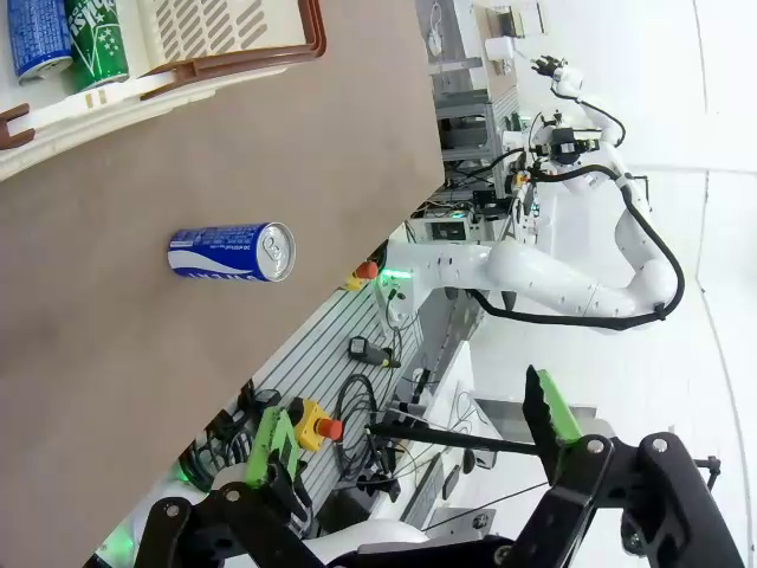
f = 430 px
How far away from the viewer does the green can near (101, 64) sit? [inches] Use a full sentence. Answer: The green can near (101, 64) is at a depth of 10.4 inches.
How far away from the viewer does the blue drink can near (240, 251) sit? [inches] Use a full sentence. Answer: The blue drink can near (240, 251) is at a depth of 13.8 inches.
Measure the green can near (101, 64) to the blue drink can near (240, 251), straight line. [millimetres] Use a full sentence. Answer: A straight line from the green can near (101, 64) to the blue drink can near (240, 251) would be 206 millimetres long.
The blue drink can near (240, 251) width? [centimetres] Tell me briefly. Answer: The blue drink can near (240, 251) measures 4.6 centimetres across.
